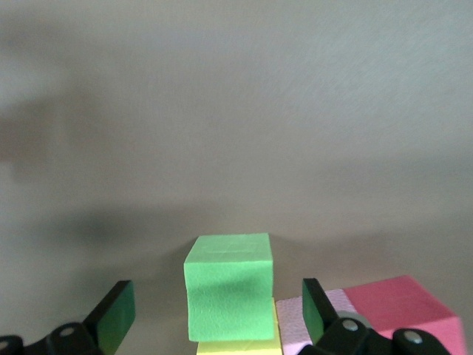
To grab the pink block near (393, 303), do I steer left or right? right
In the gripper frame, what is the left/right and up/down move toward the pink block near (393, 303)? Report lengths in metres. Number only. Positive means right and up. 0.135, -0.046
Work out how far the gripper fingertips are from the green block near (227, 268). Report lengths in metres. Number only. 0.024
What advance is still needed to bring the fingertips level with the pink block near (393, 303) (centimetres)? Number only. 5.5
